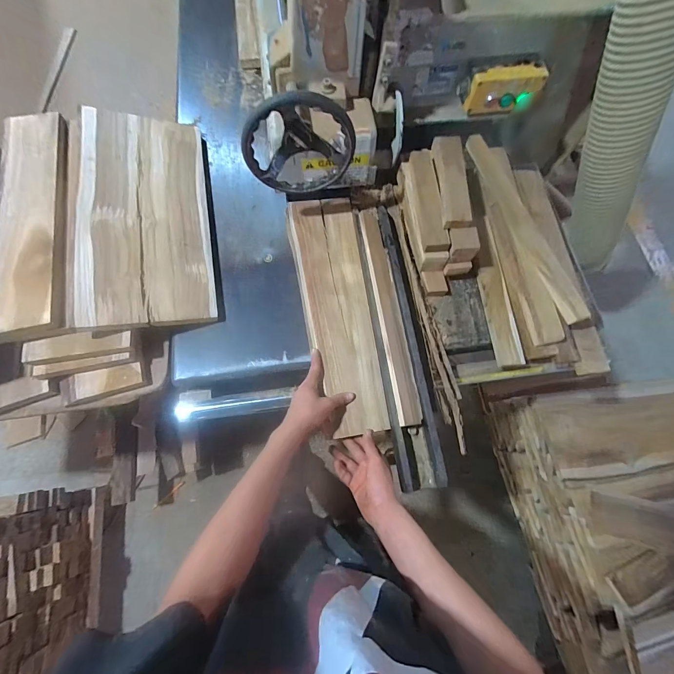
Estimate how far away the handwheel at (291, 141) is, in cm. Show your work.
Opposite edges: (240, 141), (356, 141)
Physical size ~ 20.5 cm
Apparent size = 356 - 240 = 116 px
Focal length ~ 330 px
Distance from the camera = focal length * physical size / apparent size = 330 * 20.5 / 116 = 58.3 cm
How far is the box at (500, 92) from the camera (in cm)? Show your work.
Opposite edges: (467, 92), (545, 85)
Physical size ~ 16.4 cm
Apparent size = sqrt((545 - 467)**2 + (92 - 85)**2) = 78 px
Distance from the camera = focal length * physical size / apparent size = 330 * 16.4 / 78 = 69.4 cm
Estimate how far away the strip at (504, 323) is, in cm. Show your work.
Opposite edges: (487, 266), (513, 369)
Physical size ~ 22.2 cm
Apparent size = sqrt((513 - 487)**2 + (369 - 266)**2) = 106 px
Distance from the camera = focal length * physical size / apparent size = 330 * 22.2 / 106 = 69.1 cm
